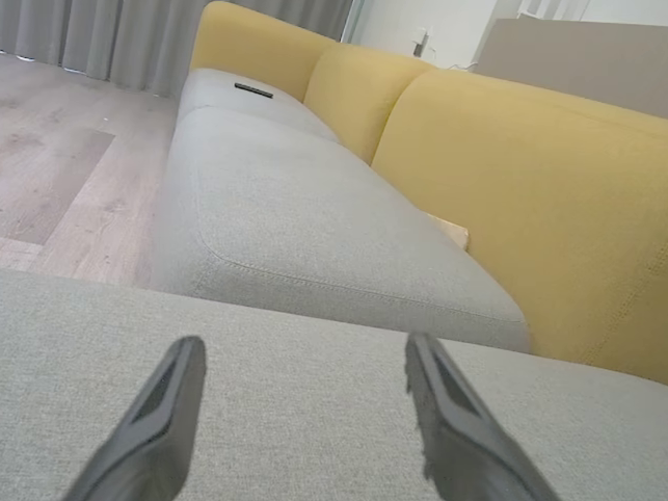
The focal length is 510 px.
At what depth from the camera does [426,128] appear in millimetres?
1446

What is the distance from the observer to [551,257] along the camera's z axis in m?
0.880

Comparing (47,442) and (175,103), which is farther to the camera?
(175,103)

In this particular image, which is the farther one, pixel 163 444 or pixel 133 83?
pixel 133 83

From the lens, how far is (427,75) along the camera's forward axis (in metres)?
1.604

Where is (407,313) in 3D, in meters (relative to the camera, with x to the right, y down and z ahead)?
(0.102, 0.088, 0.707)

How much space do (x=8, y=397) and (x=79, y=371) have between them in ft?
0.139

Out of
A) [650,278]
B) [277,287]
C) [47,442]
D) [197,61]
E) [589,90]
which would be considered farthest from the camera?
[197,61]

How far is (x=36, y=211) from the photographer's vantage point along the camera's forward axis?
1.305m

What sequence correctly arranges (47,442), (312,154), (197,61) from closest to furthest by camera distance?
(47,442) < (312,154) < (197,61)

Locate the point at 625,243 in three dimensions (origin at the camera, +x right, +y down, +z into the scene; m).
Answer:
(0.421, -0.008, 0.759)

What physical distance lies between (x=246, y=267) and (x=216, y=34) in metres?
2.425

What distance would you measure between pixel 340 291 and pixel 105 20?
3.323 m

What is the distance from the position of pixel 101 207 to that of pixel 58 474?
4.560ft

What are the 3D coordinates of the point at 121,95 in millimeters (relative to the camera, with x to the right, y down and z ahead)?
(-1278, -930, 3073)

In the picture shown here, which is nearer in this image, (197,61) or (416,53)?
(416,53)

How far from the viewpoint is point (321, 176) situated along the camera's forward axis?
106.0 cm

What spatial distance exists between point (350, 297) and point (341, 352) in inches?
10.22

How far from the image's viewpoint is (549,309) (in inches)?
33.37

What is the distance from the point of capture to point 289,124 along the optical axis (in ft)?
5.275

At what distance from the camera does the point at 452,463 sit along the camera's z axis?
78 mm

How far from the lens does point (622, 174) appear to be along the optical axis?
805 millimetres

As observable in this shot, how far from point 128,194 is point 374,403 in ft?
4.845
